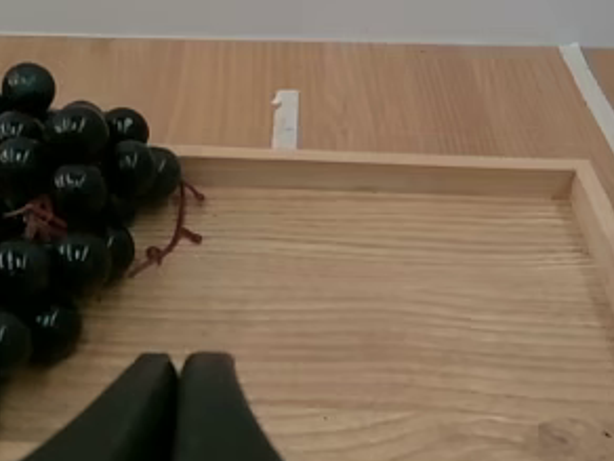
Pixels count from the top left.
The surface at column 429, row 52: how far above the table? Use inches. about 0.0 inches
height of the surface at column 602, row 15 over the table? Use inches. about 0.8 inches
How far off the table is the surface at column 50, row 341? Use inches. about 0.9 inches
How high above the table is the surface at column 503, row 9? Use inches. about 0.9 inches
